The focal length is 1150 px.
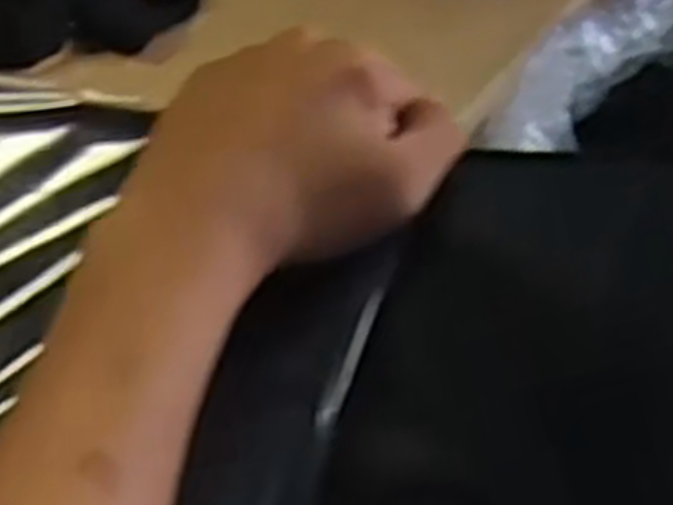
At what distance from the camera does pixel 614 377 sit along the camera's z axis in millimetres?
330

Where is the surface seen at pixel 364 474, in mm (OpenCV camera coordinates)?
(7, 62, 328)

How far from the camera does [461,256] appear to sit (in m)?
0.348

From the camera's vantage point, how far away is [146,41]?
619 mm

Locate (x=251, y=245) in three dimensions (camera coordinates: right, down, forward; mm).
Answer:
(-25, -2, 329)

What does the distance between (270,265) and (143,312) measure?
0.045m

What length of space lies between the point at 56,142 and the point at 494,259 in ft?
0.542

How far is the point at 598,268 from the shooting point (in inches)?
13.28

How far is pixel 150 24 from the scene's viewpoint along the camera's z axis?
62.9cm

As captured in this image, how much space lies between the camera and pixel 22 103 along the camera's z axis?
1.404ft

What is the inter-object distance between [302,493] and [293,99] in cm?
11.5

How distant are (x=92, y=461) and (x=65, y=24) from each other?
390mm

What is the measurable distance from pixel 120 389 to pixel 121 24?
0.375 m

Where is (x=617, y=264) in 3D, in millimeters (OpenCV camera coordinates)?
(77, 3, 336)

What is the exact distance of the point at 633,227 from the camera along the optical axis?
340 mm

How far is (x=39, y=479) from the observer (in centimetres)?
27.4

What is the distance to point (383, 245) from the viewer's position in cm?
35.3
